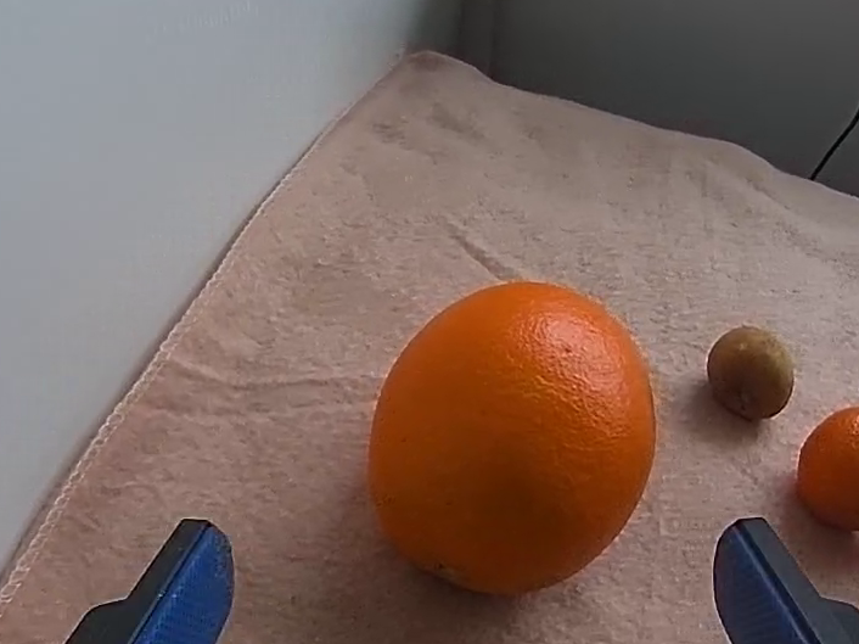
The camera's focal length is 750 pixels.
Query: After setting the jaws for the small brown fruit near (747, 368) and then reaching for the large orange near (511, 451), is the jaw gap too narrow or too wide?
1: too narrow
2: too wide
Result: 1
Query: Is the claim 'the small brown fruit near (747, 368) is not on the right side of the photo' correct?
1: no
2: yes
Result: 1
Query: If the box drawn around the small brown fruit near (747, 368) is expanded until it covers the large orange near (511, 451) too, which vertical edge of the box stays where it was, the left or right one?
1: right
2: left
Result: 1
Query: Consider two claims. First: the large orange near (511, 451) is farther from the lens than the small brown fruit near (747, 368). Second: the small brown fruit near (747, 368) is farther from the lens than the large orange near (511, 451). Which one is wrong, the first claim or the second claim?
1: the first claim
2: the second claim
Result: 1
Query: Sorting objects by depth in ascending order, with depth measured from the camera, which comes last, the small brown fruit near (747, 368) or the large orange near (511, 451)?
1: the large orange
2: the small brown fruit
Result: 2
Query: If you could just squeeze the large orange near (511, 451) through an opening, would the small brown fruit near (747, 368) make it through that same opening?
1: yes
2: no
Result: 1
